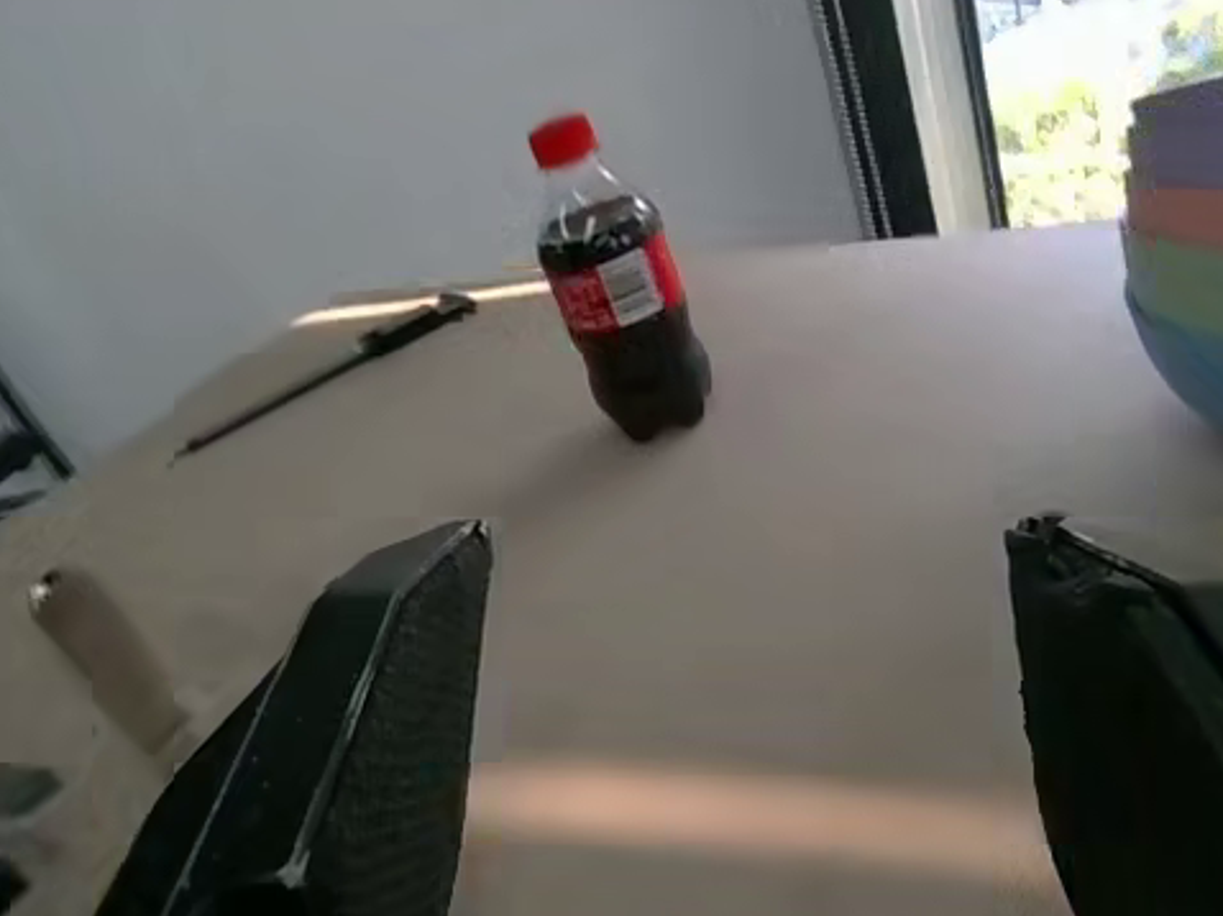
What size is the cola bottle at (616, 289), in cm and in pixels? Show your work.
Physical span ~ 14.6 cm
Edges: (559, 119), (663, 427)
Apparent span = sqrt((663 - 559)**2 + (427 - 119)**2) = 325 px
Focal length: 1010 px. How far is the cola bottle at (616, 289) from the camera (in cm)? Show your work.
Distance from the camera = focal length * physical span / apparent span = 1010 * 14.6 / 325 = 45.4 cm
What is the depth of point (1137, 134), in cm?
33.4
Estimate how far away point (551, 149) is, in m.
0.438
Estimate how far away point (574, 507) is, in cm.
47.0
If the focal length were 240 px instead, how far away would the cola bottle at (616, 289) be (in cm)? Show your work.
Distance from the camera = focal length * physical span / apparent span = 240 * 14.6 / 325 = 10.8 cm
